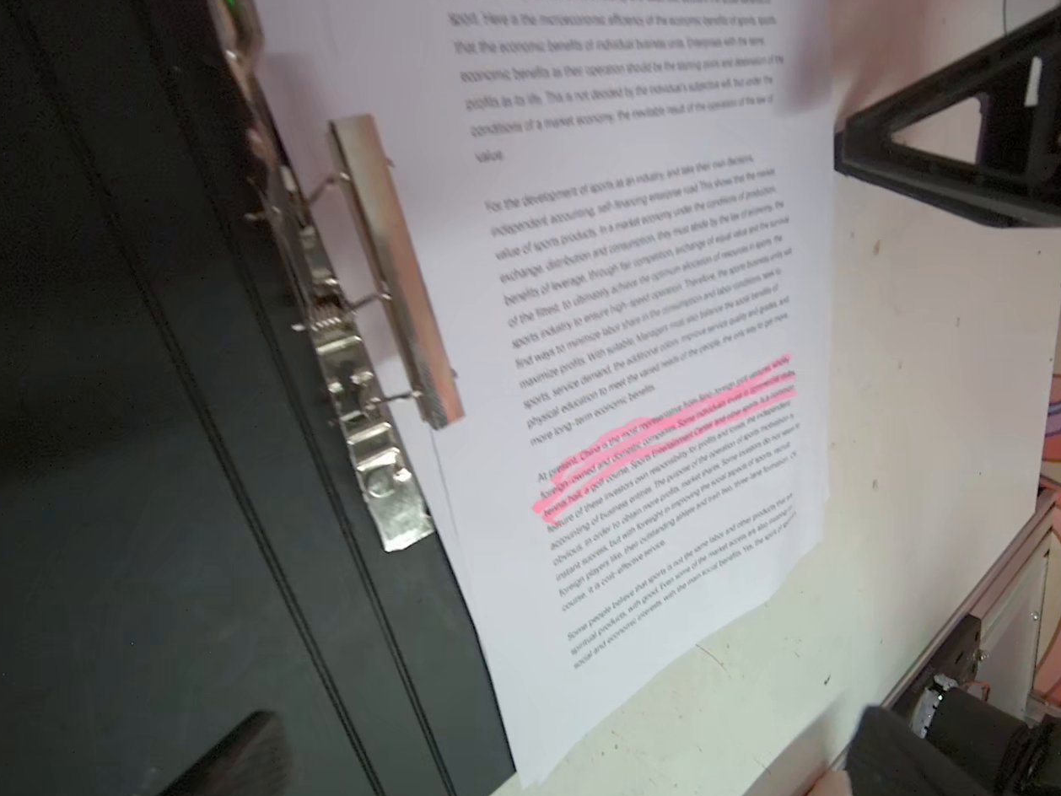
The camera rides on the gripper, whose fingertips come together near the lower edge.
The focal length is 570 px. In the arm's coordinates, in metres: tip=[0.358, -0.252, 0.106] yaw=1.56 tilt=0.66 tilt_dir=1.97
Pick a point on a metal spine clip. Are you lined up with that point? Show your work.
Metal spine clip: pixel (389, 486)
Where the gripper would land if lowered vertically: (370, 554)
Error right in the picture ~ 0.006 m
Error up in the picture ~ 0.019 m
Picture right, in the arm's axes = (cos(yaw), sin(yaw)) = (cos(1.56), sin(1.56)) = (0.011, 1.000)
Picture up, in the arm's axes = (-sin(yaw), cos(yaw)) = (-1.000, 0.011)
Move = error right * picture right + error up * picture up = 0.006 * (0.011, 1.000) + 0.019 * (-1.000, 0.011) = (-0.019, 0.006) m
Target = tip + move = (0.358, -0.252) + (-0.019, 0.006) = (0.339, -0.246) m
Distance to move = sqrt((-0.019)**2 + 0.006**2) = 0.01992 m
Lined up (within 0.02 m)? 0.01992 < 0.02, so yes
